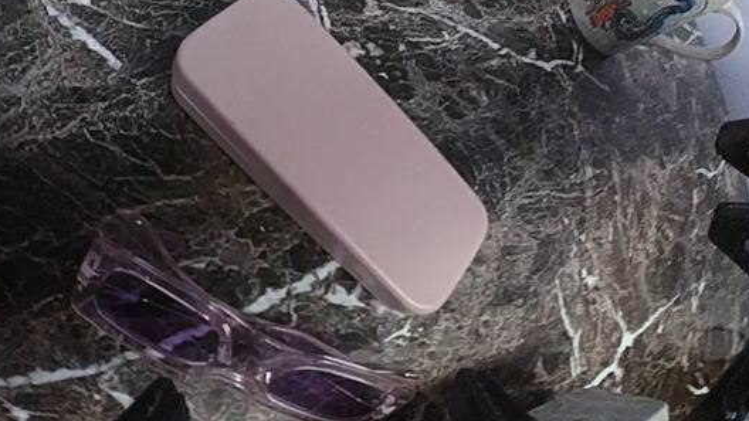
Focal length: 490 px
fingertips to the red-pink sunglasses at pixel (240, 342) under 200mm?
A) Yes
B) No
A
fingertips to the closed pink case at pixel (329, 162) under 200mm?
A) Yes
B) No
A
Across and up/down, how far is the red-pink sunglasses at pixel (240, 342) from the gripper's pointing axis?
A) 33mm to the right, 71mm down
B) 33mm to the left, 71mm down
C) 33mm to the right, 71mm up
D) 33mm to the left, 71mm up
B
